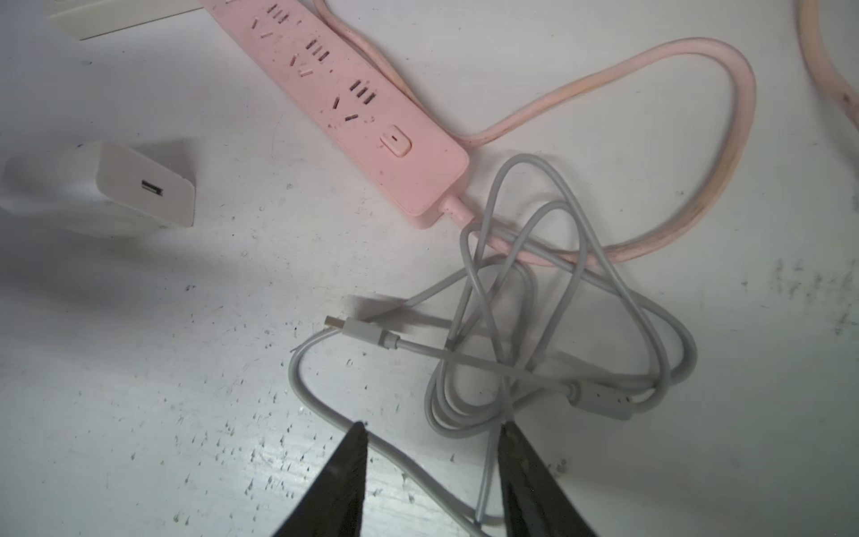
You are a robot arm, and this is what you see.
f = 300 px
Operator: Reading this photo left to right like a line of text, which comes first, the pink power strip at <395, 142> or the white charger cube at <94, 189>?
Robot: The white charger cube.
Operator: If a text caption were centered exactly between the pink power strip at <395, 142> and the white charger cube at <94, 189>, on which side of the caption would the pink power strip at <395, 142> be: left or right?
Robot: Right.
